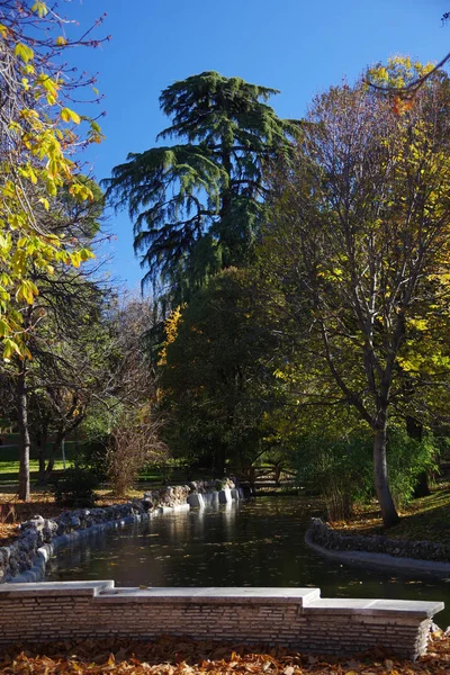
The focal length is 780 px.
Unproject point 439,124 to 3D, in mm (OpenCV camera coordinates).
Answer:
(3734, -3714, 13594)

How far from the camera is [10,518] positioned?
51.4 ft

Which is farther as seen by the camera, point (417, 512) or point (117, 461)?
point (117, 461)

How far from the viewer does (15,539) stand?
13078mm

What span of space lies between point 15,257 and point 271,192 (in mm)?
9827

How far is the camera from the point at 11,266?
6848 mm

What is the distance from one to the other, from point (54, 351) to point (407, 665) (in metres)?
12.2

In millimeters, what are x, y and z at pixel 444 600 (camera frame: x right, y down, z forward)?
(2519, 3009, 8938)

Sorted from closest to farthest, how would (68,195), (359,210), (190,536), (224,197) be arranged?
(359,210) < (190,536) < (68,195) < (224,197)

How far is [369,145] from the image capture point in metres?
13.5

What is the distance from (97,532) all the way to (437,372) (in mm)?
7837

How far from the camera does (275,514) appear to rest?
64.7 feet

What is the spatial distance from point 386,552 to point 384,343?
4.16 meters

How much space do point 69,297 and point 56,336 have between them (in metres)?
1.39

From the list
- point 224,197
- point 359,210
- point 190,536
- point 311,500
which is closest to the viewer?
point 359,210

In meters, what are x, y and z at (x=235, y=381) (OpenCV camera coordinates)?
(0.37, 1.54, 27.02)

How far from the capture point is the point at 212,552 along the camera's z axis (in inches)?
518

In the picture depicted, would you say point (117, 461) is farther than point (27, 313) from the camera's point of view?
Yes

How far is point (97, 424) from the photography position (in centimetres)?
2116

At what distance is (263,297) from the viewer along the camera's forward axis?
15930mm

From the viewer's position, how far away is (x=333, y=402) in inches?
581

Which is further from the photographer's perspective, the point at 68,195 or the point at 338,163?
the point at 68,195

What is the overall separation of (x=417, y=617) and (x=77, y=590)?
2829 millimetres
